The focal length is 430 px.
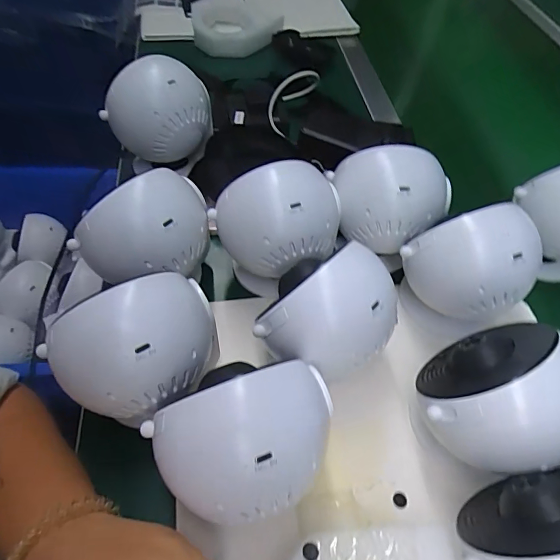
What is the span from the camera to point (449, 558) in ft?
0.853

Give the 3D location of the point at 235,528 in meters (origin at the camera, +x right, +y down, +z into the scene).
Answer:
(-0.031, 0.172, 0.294)

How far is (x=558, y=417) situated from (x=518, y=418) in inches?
0.88

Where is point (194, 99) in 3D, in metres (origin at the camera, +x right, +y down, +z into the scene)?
(-0.090, -0.189, 0.446)

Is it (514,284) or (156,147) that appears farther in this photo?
(156,147)

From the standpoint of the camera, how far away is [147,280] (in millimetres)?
277

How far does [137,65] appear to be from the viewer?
0.425 m

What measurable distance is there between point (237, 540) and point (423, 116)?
5.499 feet

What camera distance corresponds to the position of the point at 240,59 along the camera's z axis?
70.2cm

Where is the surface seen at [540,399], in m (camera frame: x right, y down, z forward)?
(0.154, 0.071, 0.252)

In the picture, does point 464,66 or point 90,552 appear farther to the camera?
point 464,66

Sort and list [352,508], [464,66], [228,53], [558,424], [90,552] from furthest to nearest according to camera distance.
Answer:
[464,66] > [228,53] > [352,508] > [558,424] > [90,552]

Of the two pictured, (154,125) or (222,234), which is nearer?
(222,234)

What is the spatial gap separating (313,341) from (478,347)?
4.39 inches

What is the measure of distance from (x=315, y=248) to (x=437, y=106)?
151.5 cm

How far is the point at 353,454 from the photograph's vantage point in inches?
12.74

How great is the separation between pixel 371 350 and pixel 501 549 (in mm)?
131

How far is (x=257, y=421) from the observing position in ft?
0.783

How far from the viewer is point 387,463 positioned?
330 millimetres

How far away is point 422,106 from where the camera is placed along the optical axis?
161.3cm

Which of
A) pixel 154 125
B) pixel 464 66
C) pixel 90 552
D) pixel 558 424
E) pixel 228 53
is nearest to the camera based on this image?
pixel 90 552

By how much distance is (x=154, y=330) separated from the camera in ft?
0.867

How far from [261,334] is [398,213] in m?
0.164
